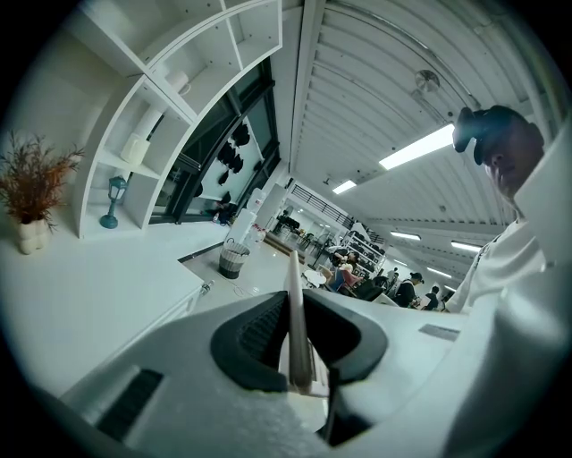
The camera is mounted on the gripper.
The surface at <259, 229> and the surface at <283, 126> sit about 7.8 ft from each other.
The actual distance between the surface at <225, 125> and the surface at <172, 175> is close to 2.6 ft.
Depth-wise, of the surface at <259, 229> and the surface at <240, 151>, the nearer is the surface at <240, 151>.
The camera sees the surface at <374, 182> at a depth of 8.4 ft.
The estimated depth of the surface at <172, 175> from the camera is 3.7 ft.
